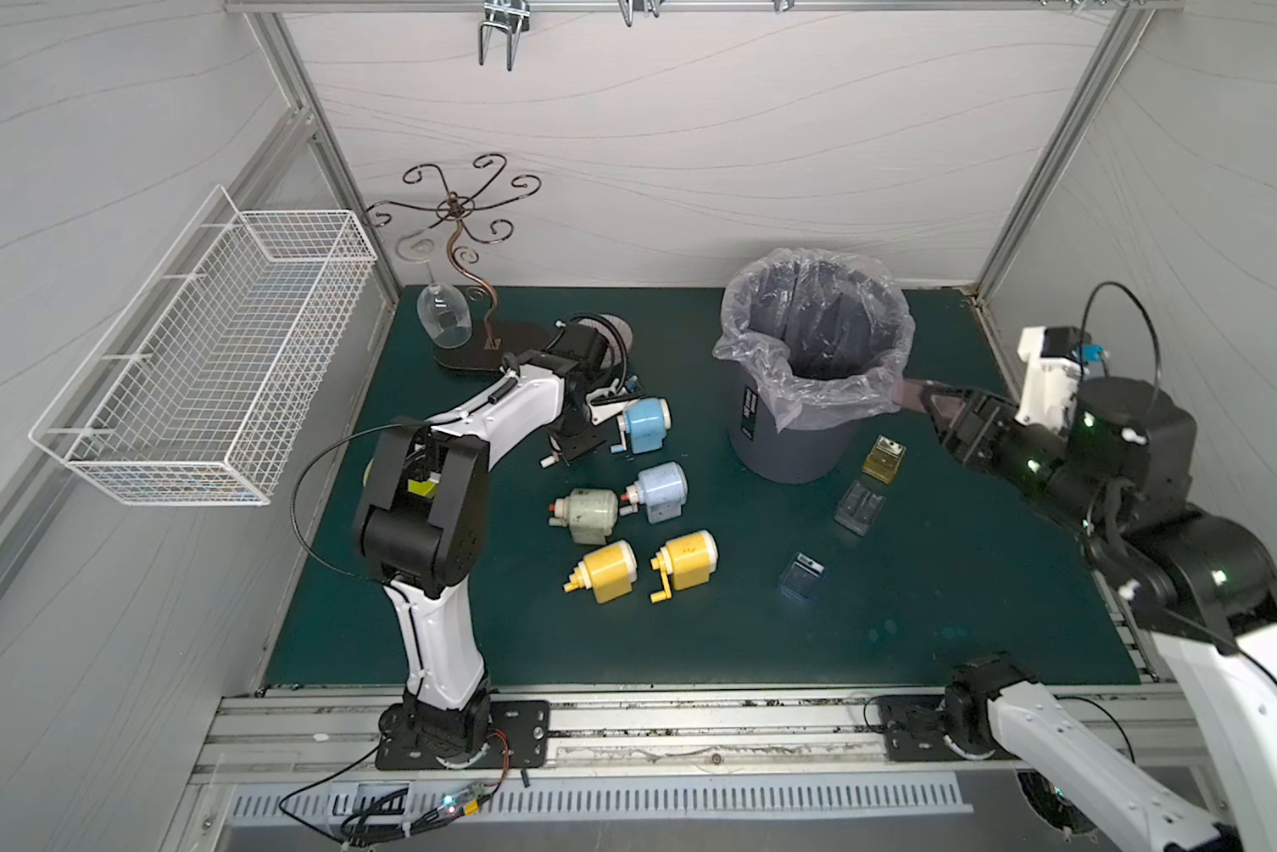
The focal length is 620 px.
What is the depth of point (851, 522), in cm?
91.9
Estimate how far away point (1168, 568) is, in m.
0.400
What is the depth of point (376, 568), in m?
0.525
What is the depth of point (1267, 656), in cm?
39.0
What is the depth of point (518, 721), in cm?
75.3
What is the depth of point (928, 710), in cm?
76.0
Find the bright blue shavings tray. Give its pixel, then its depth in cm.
(803, 578), 87.8 cm
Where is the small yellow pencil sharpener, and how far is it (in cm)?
(610, 572), 80.4 cm
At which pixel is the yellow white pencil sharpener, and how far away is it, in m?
(683, 563), 0.811 m
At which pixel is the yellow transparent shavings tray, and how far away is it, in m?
(884, 458), 0.998 m
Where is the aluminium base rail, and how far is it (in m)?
(835, 725), 0.765 m
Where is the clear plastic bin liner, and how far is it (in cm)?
(826, 337), 97.6 cm
